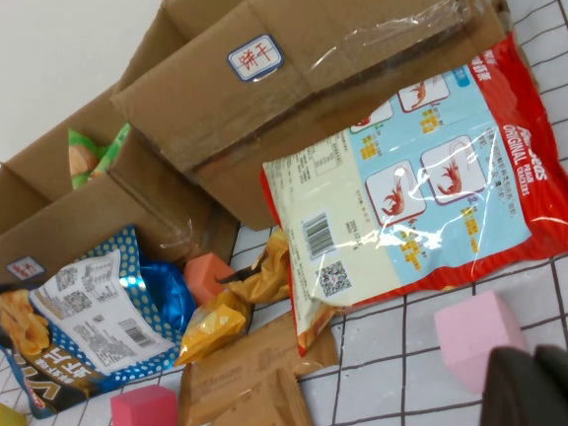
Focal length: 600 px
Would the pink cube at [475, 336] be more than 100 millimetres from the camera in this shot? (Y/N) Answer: Y
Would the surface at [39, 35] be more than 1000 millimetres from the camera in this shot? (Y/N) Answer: N
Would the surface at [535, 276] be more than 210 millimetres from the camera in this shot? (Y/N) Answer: Y
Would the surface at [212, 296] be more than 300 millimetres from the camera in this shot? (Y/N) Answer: Y
